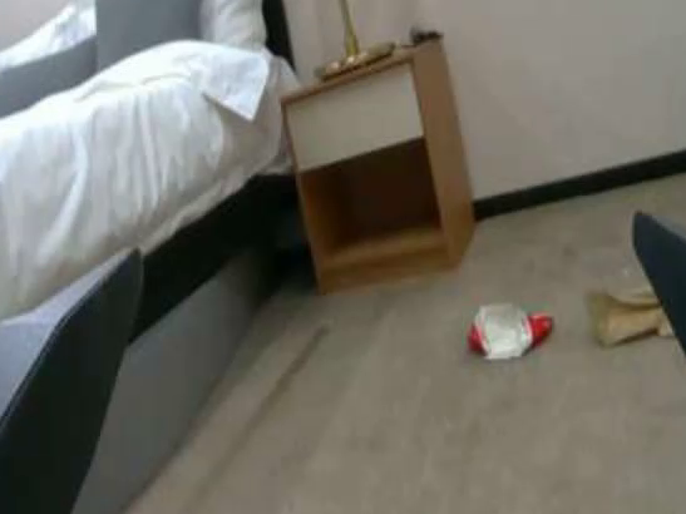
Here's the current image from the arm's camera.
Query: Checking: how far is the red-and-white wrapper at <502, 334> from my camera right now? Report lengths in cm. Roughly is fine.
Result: 114 centimeters
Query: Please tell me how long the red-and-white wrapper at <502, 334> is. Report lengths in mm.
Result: 120 millimeters
